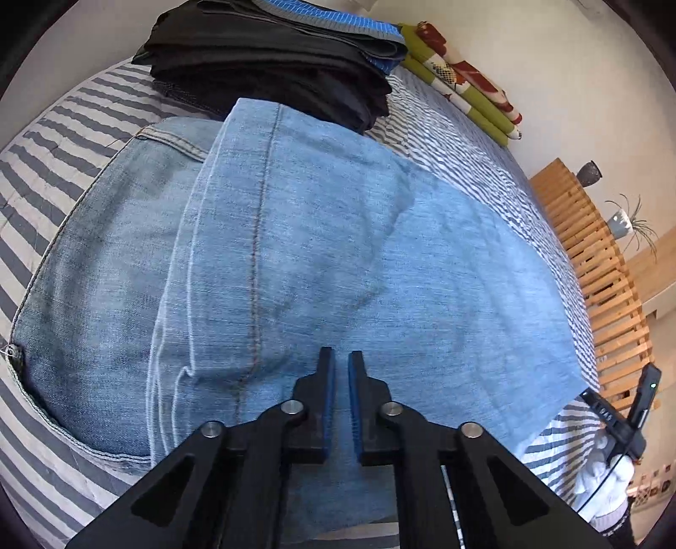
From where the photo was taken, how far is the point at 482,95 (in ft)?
3.242

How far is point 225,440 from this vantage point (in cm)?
6.3

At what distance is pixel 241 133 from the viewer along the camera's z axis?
13.5 cm

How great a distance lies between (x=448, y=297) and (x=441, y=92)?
1449 mm

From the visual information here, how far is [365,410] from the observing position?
8.1cm

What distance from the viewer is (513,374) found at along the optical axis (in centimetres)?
19.8

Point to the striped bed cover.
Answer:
(51, 169)

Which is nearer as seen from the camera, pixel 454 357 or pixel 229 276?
pixel 229 276

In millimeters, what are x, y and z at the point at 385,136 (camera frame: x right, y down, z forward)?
(63, -203, 305)

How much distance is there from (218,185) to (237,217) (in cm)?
2.2

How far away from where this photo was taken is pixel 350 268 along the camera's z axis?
152 millimetres

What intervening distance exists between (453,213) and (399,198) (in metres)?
0.080

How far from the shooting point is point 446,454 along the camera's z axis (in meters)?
0.064

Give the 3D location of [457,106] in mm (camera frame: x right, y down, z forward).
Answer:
(658, -1002, 1077)

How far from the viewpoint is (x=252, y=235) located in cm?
12.0

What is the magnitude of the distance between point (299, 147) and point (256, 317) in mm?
118

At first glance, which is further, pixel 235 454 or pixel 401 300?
pixel 401 300

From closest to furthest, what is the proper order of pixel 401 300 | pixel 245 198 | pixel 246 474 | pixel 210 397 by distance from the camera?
pixel 246 474 < pixel 210 397 < pixel 245 198 < pixel 401 300
